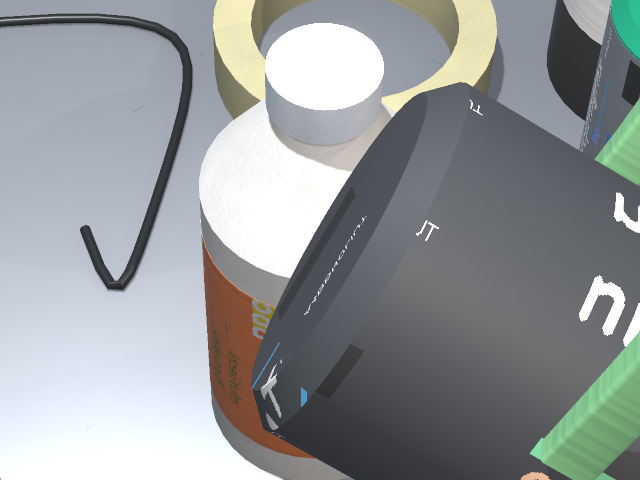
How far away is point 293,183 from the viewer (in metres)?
0.44

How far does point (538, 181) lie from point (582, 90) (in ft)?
0.98

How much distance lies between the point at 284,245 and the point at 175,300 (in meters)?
0.14

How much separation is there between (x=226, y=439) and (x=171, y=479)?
2.2 cm

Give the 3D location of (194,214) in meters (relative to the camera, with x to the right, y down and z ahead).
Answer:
(-0.044, -0.009, 0.592)

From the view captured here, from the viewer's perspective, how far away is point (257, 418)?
0.51 m

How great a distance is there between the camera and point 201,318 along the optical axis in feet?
1.85

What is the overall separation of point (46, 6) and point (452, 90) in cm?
34.6

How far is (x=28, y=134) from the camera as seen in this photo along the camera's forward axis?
2.011 feet

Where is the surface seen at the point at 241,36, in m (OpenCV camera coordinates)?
(-0.028, -0.074, 0.611)

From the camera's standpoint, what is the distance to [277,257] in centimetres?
44.3

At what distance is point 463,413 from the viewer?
315mm

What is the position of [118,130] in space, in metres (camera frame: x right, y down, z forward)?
(-0.073, -0.040, 0.615)

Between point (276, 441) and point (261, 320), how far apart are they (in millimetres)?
62

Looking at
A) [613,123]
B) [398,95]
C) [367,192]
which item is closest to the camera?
[367,192]

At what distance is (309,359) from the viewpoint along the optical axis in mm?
318

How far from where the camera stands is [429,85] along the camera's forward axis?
59.9cm

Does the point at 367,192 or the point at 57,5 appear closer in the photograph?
the point at 367,192

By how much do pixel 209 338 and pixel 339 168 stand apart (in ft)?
0.32

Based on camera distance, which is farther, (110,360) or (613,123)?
(110,360)

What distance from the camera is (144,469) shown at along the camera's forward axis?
53.0cm

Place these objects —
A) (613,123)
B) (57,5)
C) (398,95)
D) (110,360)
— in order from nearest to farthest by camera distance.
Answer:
(613,123) < (110,360) < (398,95) < (57,5)

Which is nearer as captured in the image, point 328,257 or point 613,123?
point 328,257
